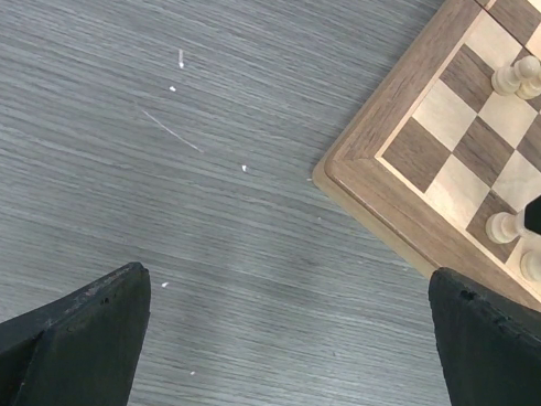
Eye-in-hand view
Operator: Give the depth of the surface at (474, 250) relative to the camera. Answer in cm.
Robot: around 25 cm
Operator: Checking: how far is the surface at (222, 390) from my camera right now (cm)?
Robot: around 24 cm
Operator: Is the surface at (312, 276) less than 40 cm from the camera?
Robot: yes
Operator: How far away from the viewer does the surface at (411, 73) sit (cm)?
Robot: around 26 cm
